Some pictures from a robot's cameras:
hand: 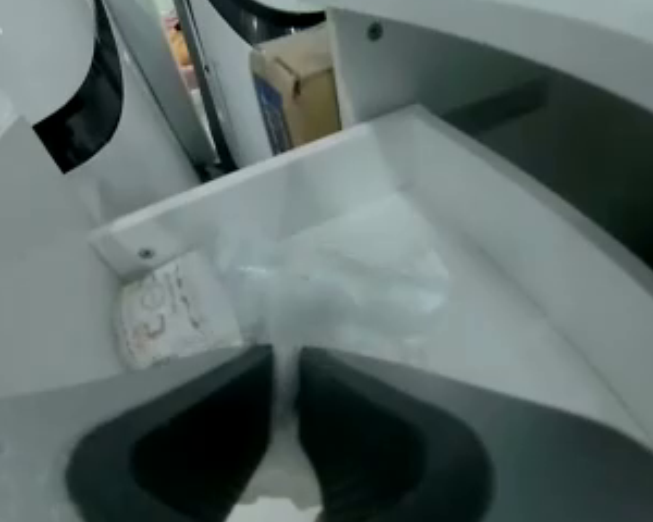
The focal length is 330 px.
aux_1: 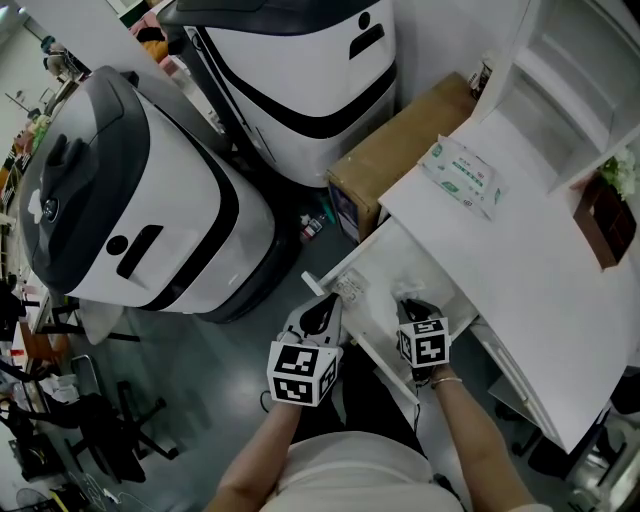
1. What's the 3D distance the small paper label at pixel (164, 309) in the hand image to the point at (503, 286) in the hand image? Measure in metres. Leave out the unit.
0.248
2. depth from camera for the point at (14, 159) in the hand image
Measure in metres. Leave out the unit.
0.143
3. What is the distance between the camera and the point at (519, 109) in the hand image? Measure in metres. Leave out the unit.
0.343
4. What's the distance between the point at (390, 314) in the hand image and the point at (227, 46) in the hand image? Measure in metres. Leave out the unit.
0.572
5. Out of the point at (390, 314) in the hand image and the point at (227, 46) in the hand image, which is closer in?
point at (390, 314) in the hand image
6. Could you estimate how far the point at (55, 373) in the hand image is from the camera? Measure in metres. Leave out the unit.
0.149
